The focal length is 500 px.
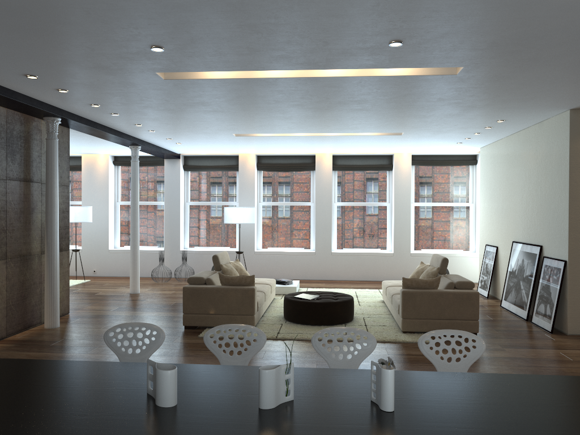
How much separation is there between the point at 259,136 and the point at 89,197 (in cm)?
552

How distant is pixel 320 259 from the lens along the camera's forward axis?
11.9 m

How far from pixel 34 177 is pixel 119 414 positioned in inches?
224

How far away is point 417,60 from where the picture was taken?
4575 mm

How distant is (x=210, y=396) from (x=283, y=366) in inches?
15.6

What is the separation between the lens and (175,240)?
40.1ft

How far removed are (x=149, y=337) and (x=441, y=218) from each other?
32.1ft

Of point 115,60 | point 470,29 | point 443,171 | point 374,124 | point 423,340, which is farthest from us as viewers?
point 443,171

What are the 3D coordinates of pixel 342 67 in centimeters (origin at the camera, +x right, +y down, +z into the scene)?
(50, -143, 478)

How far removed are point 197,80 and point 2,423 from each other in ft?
13.0

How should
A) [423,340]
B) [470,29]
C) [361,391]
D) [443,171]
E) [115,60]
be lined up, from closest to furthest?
[361,391], [423,340], [470,29], [115,60], [443,171]

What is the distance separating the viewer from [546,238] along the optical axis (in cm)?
736

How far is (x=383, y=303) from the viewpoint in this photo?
346 inches

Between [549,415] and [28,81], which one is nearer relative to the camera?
[549,415]

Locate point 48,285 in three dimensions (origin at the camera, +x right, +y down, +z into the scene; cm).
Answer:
(-331, 94, 689)

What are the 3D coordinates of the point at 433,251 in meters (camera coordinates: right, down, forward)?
(3.43, 0.81, 12.03)

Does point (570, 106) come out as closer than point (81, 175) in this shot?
Yes

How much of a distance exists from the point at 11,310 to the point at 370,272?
768cm

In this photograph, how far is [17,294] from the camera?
21.6ft

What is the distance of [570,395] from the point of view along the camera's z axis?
243cm

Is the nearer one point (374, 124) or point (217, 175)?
point (374, 124)

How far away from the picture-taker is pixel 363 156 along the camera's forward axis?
12.1 metres

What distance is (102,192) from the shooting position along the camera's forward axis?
1235 cm
